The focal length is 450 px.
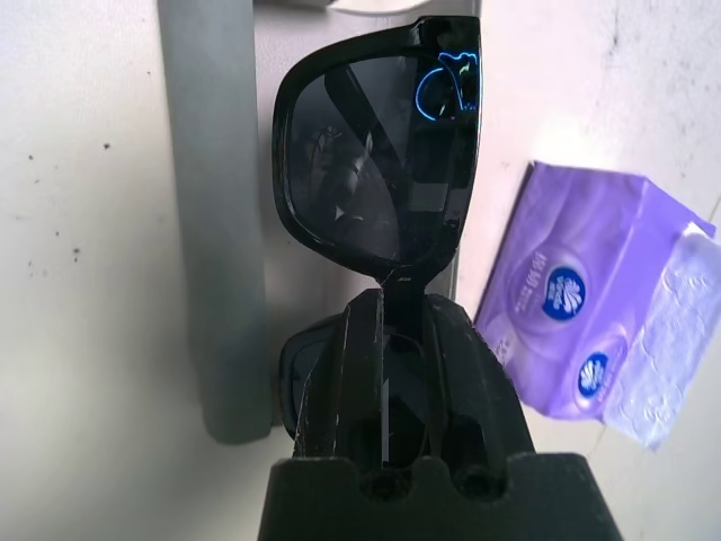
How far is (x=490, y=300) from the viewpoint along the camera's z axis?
0.802ft

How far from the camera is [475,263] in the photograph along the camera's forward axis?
9.64 inches

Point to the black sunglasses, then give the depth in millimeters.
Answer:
(377, 158), 118 millimeters

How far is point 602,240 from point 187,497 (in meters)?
0.22

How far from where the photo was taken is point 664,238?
0.21m

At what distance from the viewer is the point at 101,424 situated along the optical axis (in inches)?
6.40

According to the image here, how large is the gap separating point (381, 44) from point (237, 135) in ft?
0.17

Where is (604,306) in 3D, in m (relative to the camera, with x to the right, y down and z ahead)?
(0.116, 0.016, 0.203)

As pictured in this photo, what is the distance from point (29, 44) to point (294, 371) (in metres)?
0.12

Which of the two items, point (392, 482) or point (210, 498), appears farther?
point (210, 498)

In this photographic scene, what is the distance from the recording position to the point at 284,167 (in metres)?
0.12

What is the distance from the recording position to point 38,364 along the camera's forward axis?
14.6 centimetres

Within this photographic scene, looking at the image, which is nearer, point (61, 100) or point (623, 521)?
point (61, 100)

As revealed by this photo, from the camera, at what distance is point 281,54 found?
0.16 m

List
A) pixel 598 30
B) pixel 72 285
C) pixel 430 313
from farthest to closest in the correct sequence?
pixel 598 30, pixel 72 285, pixel 430 313

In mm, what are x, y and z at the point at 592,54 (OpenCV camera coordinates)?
(134, -122, 248)

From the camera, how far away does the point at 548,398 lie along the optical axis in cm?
21.1

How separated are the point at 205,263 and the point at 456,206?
0.08 metres
